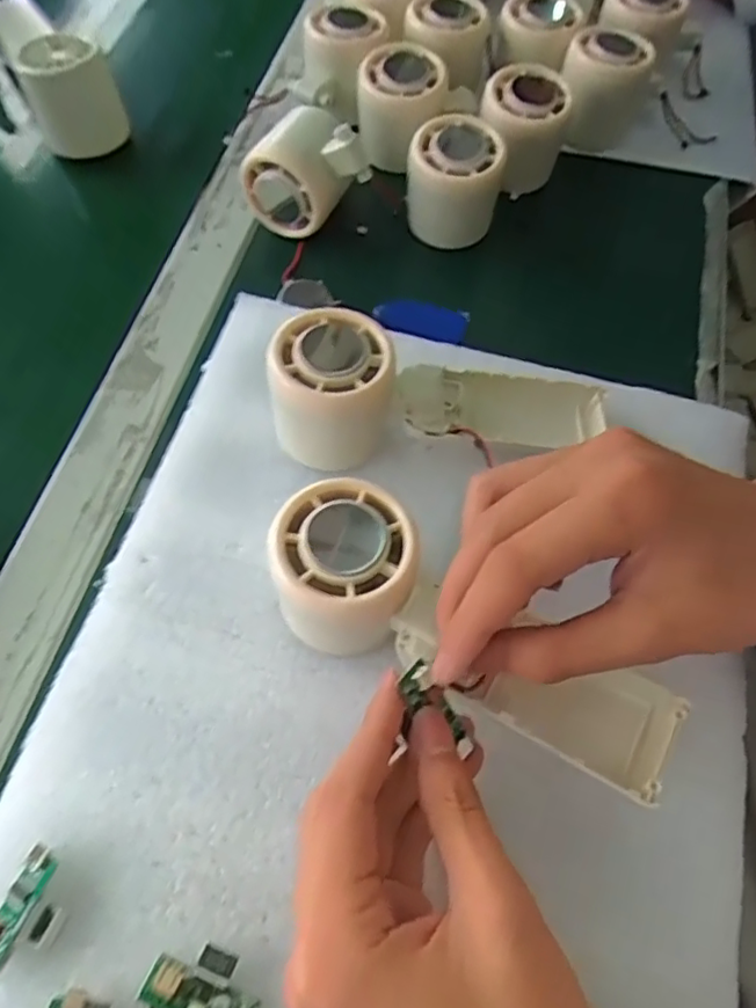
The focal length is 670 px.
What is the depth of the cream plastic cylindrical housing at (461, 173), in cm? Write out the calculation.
Edges: (455, 113), (455, 250)
Real size ≈ 8.5 cm
Size in the image = 250 - 113 = 137 px
Distance = focal length * real size / size in the image = 670 * 8.5 / 137 = 41.6 cm
